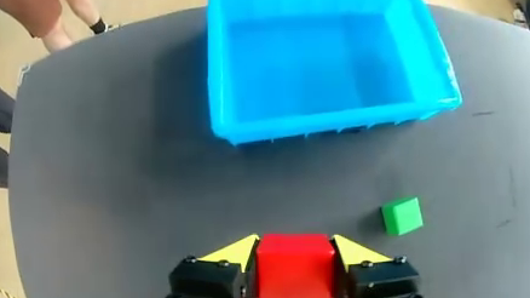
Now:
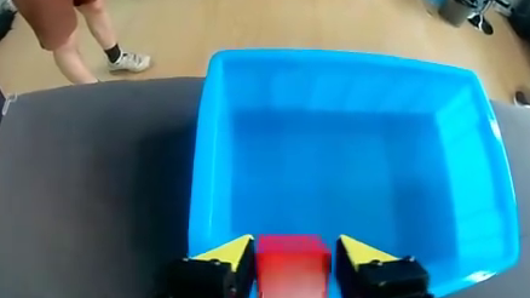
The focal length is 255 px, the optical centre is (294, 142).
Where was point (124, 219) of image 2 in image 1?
[148, 116]
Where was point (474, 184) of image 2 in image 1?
[418, 55]
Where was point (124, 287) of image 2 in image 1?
[151, 171]
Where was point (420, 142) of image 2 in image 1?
[372, 32]
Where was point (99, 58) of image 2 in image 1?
[85, 36]
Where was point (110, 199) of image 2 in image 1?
[136, 105]
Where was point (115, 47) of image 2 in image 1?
[99, 22]
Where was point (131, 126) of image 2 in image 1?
[147, 50]
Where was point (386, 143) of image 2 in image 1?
[344, 33]
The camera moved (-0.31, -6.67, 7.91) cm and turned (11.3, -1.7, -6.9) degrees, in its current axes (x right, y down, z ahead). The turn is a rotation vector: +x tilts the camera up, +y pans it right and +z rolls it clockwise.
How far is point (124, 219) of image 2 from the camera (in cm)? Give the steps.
Match in image 1: (148, 116)
Lens distortion: too large to triangulate
Depth by eye ≈ 18.3 cm
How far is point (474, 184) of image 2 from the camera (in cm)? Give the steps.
Match in image 1: (418, 55)
Lens distortion: too large to triangulate
Depth by eye ≈ 18.2 cm
